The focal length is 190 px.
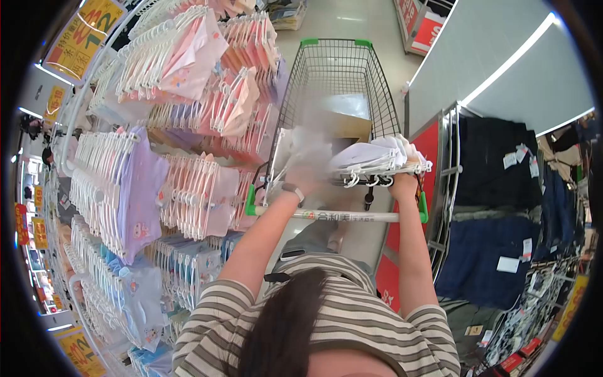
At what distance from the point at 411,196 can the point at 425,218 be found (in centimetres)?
7.7

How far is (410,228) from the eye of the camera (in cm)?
42.6

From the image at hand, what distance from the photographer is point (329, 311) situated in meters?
0.217

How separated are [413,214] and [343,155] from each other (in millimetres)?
339

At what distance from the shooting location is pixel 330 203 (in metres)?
1.753

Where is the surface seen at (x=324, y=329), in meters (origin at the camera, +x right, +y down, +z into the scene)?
(0.019, 0.177, 0.187)

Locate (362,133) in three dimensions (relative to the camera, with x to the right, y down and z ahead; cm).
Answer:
(30.2, -27.9, 102.6)

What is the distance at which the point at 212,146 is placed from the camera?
3.235 feet

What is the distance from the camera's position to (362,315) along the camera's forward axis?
0.722 feet

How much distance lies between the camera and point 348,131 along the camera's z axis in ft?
3.385

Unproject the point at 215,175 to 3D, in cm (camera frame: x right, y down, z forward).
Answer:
(-31.6, -2.7, 60.4)

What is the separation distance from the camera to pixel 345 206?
1718mm

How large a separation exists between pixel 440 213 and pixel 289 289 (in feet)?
2.265

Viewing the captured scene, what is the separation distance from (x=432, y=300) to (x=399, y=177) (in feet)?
1.172

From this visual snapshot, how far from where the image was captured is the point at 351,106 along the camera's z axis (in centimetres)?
103.0

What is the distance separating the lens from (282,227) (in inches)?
17.61

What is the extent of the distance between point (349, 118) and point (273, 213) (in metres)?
0.793
